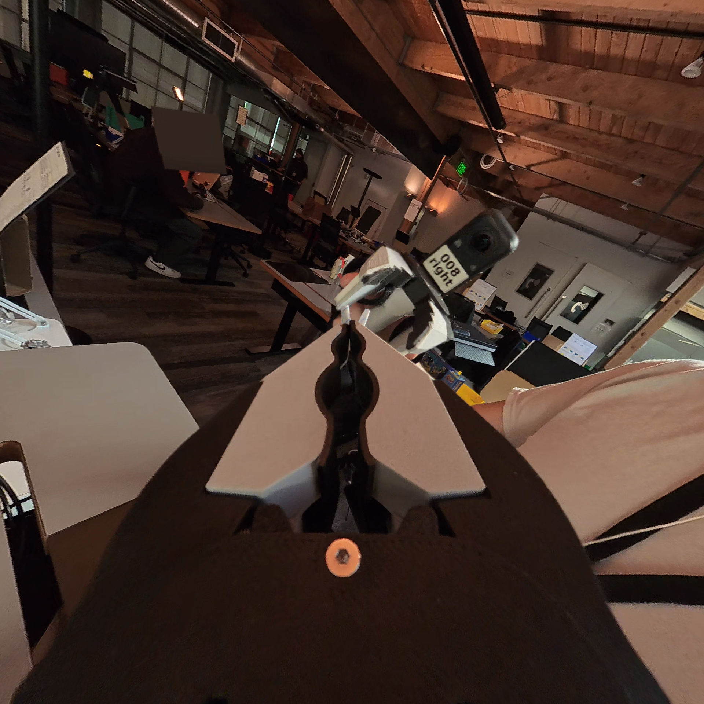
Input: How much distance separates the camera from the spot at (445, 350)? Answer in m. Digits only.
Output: 1.34
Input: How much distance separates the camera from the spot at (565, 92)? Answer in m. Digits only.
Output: 3.16
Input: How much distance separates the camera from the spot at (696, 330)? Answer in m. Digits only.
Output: 4.57
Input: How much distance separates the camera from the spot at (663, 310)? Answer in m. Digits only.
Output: 4.29
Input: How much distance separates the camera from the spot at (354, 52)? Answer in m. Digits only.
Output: 3.68
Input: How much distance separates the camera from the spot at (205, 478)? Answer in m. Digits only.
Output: 0.07
